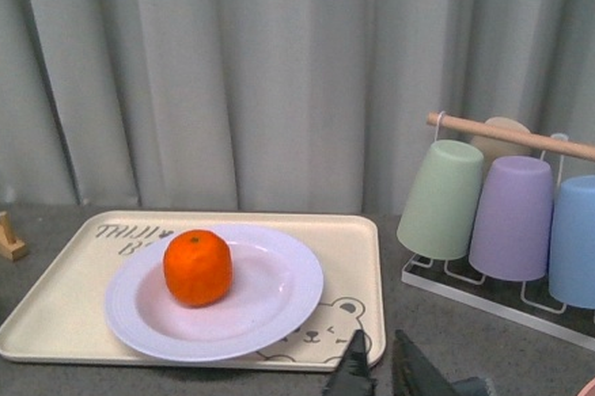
- Suppose the planner mirrors the frame horizontally. Which side, left or right, holds the dish rack at column 526, row 304?
- left
- Does the part of the beige bear tray at column 57, row 324 lie within pixel columns width / 2 to width?
- no
